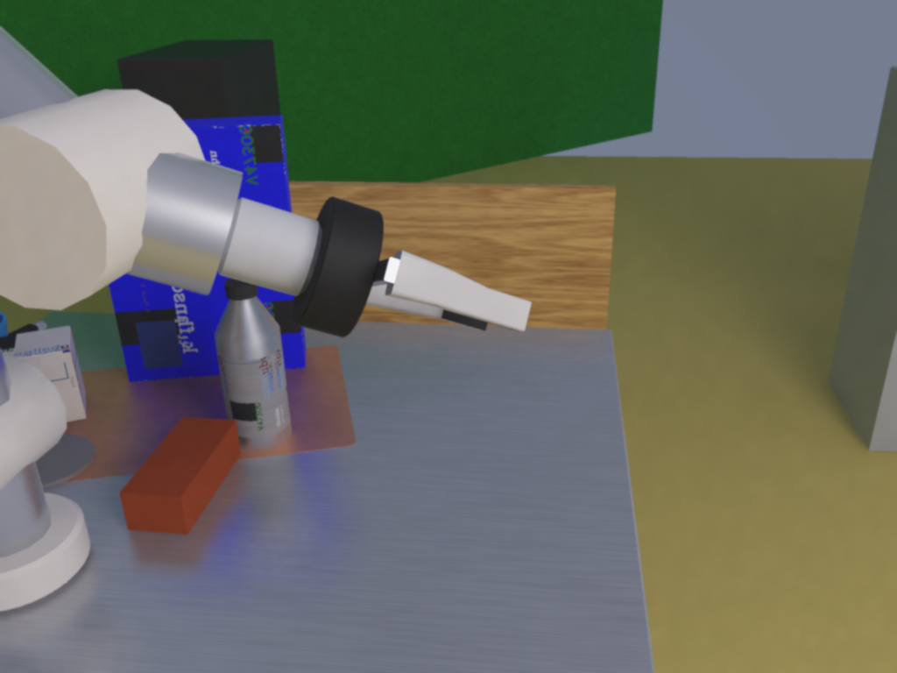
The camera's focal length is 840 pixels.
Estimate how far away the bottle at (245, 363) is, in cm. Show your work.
Physical size ≈ 6.1 cm
Endpoints: (219, 367), (283, 359)
Apparent size = √((283 - 219)² + (367 - 359)²) = 64 px
Distance from the camera = focal length · physical size / apparent size = 840 · 6.1 / 64 = 80.1 cm
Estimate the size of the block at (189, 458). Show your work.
Physical size ≈ 12.8 cm
Endpoints: (142, 530), (215, 419)
Apparent size = √((215 - 142)² + (530 - 419)²) = 133 px
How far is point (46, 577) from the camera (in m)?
0.645
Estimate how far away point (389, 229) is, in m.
1.283
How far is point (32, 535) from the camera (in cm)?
65.4
